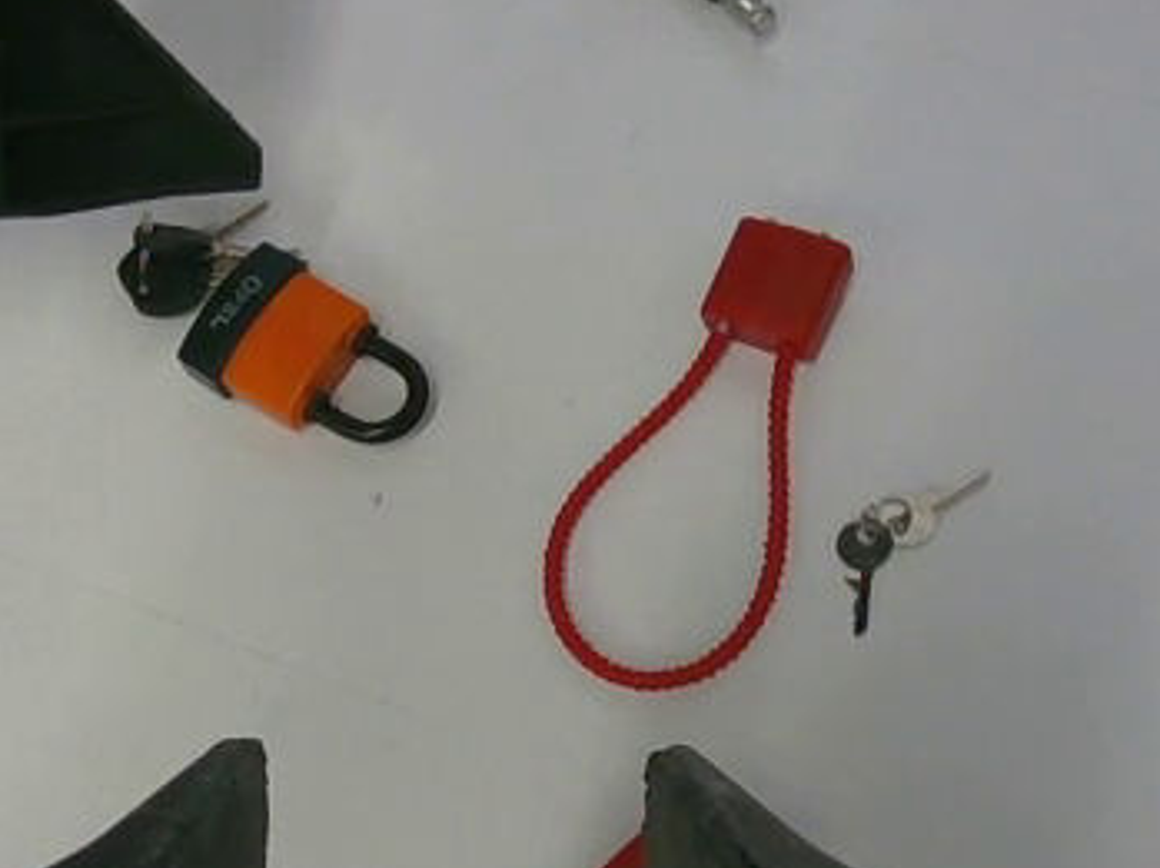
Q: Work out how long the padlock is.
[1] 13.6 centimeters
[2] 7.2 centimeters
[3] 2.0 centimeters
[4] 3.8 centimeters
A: 2
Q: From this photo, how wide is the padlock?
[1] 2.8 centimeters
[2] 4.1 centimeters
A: 2
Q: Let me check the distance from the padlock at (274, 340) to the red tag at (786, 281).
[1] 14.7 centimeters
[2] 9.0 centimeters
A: 1
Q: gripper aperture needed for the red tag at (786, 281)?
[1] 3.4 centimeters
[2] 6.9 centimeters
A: 1
